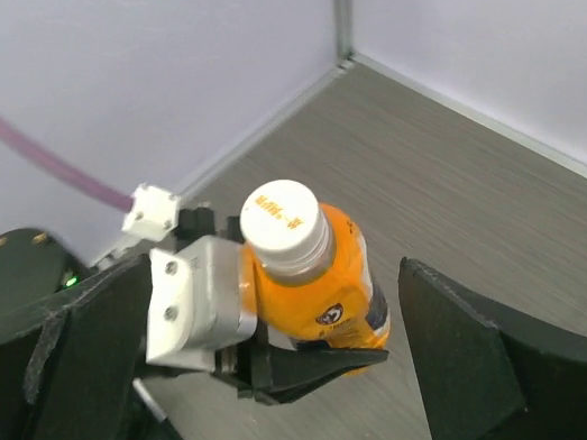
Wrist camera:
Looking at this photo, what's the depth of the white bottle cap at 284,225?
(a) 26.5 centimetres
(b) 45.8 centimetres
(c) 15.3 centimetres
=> c
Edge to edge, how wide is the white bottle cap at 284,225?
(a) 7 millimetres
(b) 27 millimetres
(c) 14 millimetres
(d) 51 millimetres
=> b
